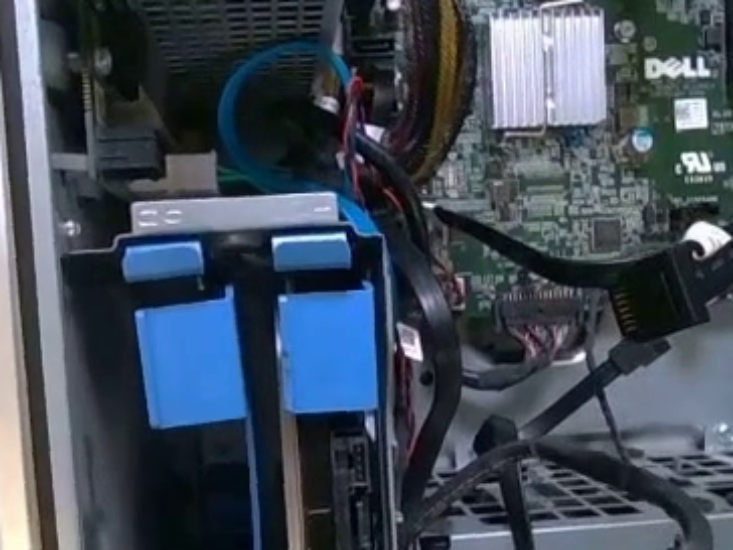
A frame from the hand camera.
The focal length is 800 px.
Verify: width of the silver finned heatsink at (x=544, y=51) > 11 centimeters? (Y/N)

N

